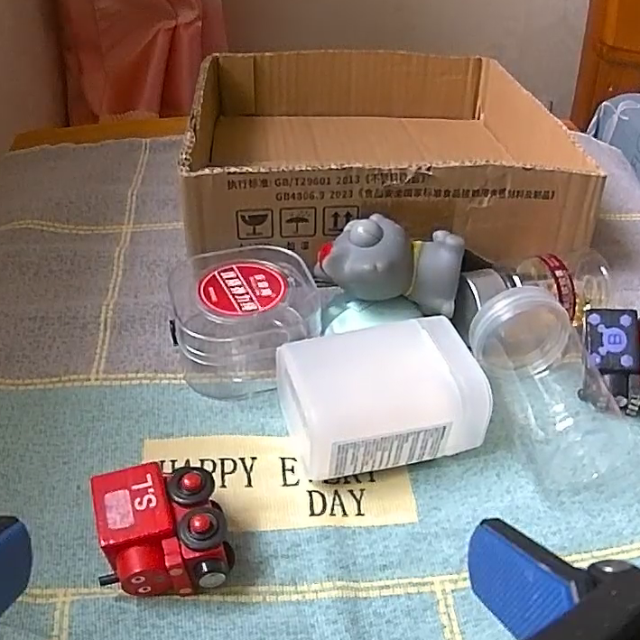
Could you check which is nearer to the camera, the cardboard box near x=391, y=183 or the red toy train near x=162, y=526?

The red toy train

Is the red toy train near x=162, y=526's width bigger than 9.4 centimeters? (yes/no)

No

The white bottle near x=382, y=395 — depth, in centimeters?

Roughly 27.9 centimeters

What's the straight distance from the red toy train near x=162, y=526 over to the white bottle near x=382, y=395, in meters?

Roughly 0.105 meters

